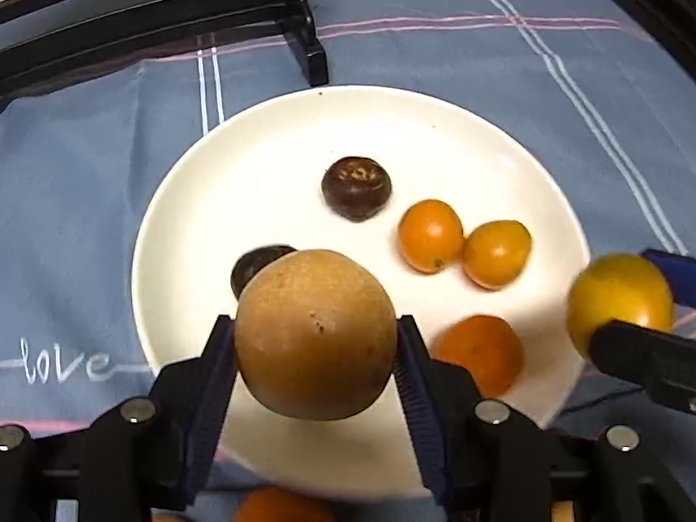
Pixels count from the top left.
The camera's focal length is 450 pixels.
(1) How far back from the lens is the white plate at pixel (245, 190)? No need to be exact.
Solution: I'd say 28cm.
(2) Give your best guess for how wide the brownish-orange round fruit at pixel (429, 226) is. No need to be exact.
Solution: 4cm, roughly.
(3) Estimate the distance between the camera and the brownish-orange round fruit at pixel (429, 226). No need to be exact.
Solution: I'd estimate 23cm.
